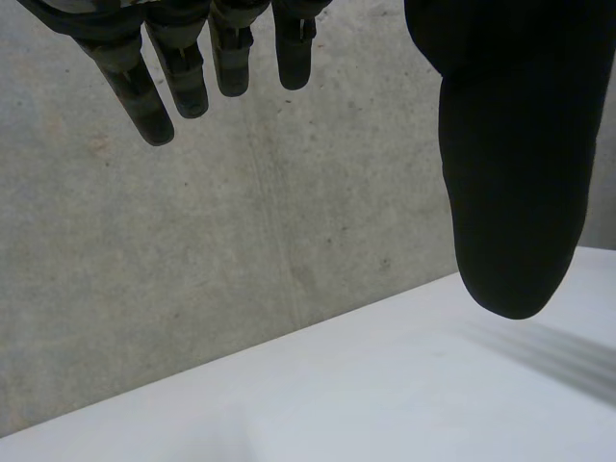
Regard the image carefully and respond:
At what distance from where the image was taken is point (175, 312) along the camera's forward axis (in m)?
0.657

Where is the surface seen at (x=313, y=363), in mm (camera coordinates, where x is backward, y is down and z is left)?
(-607, 208, -7)

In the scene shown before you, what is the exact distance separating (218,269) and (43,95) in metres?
0.379

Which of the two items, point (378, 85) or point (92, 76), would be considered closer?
point (92, 76)

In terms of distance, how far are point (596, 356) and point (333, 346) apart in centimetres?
36.2

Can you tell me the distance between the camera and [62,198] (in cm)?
58.3

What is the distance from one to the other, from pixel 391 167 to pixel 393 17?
0.298 meters

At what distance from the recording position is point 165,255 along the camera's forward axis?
2.111 feet

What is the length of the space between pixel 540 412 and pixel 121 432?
542mm

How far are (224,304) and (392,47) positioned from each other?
1.973ft

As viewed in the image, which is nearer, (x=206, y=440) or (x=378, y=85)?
(x=206, y=440)

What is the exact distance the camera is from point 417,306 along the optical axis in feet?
2.360

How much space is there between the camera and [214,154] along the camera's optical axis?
2.154ft

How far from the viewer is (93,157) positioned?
59.3 cm

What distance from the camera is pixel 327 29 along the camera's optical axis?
0.707m

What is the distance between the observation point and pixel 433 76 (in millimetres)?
797

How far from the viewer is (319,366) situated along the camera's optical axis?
1.942 ft

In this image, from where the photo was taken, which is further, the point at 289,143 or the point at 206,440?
the point at 289,143

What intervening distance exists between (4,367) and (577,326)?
851mm

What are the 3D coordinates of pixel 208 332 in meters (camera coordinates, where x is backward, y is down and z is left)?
(-0.680, 0.178, 0.181)

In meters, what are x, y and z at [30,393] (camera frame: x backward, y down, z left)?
(-0.593, 0.252, 0.441)
